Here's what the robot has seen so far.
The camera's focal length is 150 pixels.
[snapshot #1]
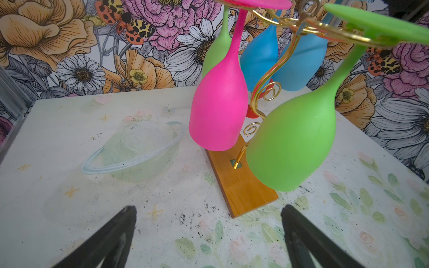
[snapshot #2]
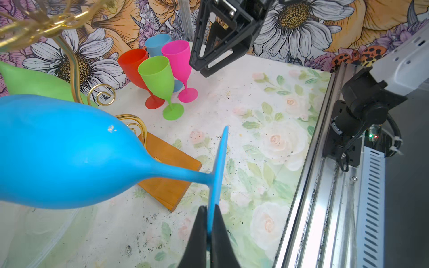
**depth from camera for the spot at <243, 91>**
Roughly 0.539 meters.

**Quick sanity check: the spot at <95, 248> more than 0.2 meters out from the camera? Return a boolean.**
True

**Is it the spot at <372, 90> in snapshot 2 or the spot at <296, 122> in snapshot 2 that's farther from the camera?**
The spot at <296, 122> in snapshot 2.

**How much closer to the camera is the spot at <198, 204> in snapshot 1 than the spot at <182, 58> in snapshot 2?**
0.083 meters.

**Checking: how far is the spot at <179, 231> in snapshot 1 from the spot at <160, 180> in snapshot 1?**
Roughly 0.114 meters.

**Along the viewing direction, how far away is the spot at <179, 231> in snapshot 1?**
Roughly 0.303 meters.

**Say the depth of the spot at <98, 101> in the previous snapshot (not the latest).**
Roughly 0.512 meters.

